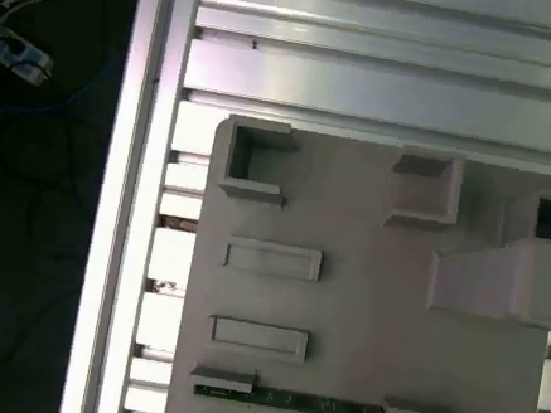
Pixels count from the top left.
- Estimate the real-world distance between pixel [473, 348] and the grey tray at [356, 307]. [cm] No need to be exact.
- Approximately 7 centimetres
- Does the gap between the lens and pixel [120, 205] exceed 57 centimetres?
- No
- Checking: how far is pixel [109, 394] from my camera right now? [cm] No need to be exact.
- Approximately 30 centimetres
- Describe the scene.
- A grey molded panel with raised rectangular features and open-sided holders rests on a surface of silver metal profiles. The area to the left is dark, with some cables and a pale device at the upper left.
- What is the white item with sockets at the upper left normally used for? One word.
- Power
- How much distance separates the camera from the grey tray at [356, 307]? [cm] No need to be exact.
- Approximately 29 centimetres
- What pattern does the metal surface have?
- It has long parallel grooves running across it.
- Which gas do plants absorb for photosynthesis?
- Carbon dioxide
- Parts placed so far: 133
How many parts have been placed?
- 133 parts
